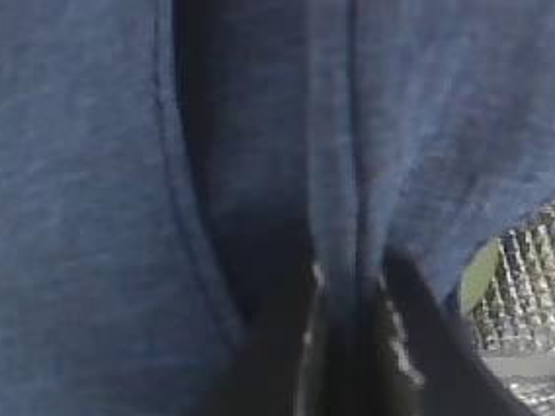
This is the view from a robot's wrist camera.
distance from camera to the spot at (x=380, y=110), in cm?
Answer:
10.0 centimeters
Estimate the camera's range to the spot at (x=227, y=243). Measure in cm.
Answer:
11.7 centimeters
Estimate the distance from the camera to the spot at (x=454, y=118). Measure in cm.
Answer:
11.0 centimeters
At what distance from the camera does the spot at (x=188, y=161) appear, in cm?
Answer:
11.8 centimeters
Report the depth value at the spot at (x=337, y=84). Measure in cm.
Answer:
10.0 centimeters
